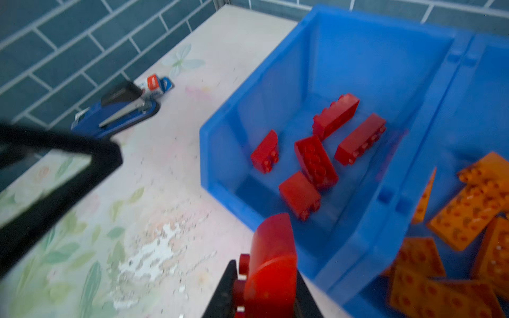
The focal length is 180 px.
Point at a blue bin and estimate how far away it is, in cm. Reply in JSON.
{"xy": [391, 61], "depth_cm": 20.7}
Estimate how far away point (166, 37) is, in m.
0.46
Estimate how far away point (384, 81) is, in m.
0.23
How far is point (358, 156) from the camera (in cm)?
23.4
